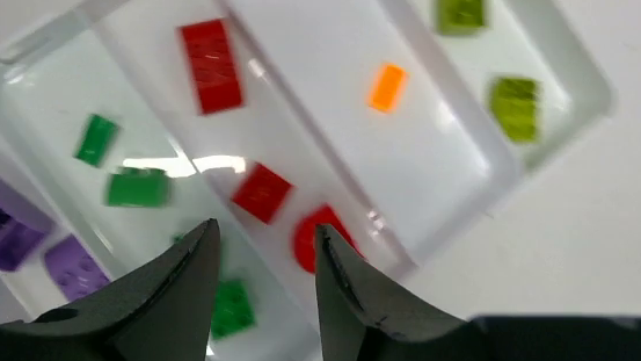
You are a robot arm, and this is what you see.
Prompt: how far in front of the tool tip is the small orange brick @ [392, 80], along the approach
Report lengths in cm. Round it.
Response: 18 centimetres.

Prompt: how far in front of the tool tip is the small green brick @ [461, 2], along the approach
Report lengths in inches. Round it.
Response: 9 inches.

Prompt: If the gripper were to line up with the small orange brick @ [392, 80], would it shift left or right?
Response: Right.

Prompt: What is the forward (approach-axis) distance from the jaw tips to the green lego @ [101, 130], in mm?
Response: 129 millimetres.

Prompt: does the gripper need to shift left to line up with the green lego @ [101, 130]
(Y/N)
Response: Y.

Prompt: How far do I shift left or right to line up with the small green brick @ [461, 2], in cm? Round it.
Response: 13 centimetres right.

